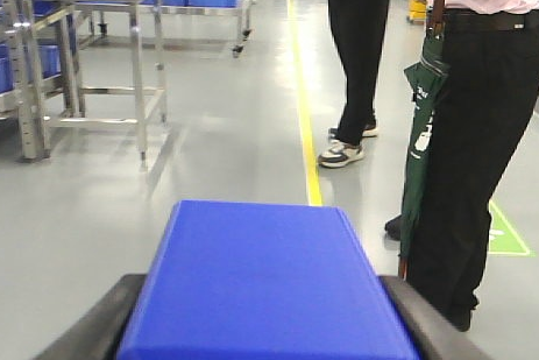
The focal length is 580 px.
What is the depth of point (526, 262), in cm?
204.0
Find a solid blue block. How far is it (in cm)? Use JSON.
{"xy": [267, 358], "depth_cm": 8.3}
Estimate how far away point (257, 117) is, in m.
3.401
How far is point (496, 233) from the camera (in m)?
2.226
